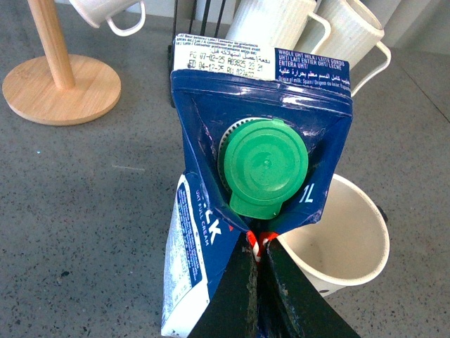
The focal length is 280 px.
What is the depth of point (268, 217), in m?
0.097
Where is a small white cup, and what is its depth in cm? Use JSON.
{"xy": [341, 251], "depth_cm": 25.7}
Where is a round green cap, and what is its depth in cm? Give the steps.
Pixel: (266, 153)
Endpoints: (265, 119), (265, 219)
Span in the image = 219 - 119 = 100 px
Physical span ~ 3.4 cm
Distance = focal length * physical span / span in the image = 280 * 3.4 / 100 = 9.5 cm
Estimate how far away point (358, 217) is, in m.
0.246
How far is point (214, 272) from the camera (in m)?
0.111
